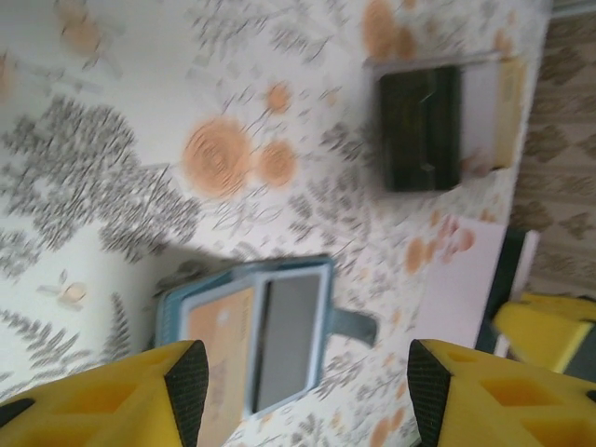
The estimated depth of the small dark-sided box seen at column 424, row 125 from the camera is 11 inches.
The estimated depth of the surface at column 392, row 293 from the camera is 14 inches.
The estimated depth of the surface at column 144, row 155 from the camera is 6 inches.
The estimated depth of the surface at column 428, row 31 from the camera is 13 inches.
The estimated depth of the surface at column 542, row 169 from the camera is 26 inches.
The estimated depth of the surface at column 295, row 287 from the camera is 9 inches.
